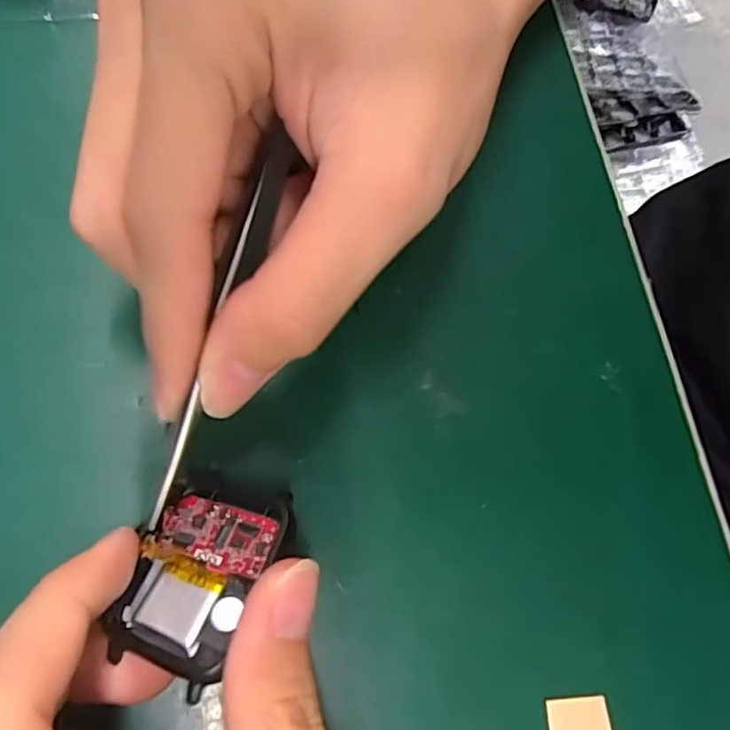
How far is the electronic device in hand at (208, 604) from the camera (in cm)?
14.3
